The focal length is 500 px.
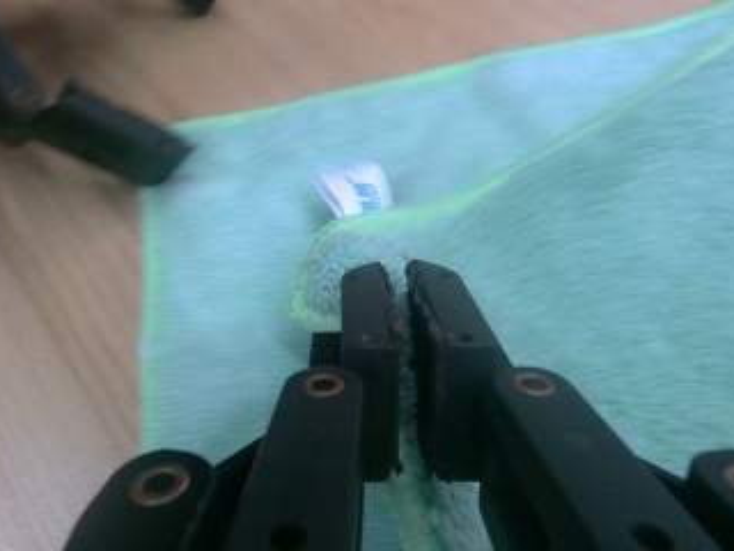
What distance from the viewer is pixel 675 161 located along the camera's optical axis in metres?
0.168

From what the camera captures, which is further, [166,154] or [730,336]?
[166,154]

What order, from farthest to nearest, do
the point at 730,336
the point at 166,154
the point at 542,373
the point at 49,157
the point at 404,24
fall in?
1. the point at 404,24
2. the point at 49,157
3. the point at 166,154
4. the point at 730,336
5. the point at 542,373

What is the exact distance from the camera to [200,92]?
19.5cm

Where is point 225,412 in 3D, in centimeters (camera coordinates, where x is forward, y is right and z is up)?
(13.7, -3.9, -3.8)

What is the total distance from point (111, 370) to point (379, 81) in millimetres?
140

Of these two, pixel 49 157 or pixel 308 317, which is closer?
pixel 308 317

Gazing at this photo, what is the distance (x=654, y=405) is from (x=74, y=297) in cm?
16.7

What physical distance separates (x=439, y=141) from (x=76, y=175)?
0.433ft

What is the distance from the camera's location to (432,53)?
0.657 feet

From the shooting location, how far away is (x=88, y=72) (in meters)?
0.202

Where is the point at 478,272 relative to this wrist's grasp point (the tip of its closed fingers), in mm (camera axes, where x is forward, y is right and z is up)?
(37, 28, 7)

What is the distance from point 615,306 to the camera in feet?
0.458

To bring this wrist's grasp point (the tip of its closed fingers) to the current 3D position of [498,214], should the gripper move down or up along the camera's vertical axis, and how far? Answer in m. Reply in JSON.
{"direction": "up", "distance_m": 0.026}

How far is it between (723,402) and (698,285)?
0.120 feet

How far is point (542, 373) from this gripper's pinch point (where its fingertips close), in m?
0.044

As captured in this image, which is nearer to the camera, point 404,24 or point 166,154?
point 166,154

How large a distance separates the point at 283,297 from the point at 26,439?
0.265 ft

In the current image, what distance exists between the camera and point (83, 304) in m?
0.153

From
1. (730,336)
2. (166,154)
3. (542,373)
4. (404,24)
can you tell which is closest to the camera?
(542,373)

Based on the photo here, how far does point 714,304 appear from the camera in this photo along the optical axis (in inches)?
5.42

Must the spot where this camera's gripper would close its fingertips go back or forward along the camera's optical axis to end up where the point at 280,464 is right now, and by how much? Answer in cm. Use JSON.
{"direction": "back", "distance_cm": 5.6}

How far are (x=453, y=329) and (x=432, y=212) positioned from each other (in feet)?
0.292

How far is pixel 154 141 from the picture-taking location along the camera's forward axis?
0.509ft

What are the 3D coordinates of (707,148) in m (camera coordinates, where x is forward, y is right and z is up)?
(0.171, 0.115, 0.043)

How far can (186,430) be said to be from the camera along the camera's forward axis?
0.442 feet

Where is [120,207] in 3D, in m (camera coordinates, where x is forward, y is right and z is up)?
(0.170, -0.086, 0.023)
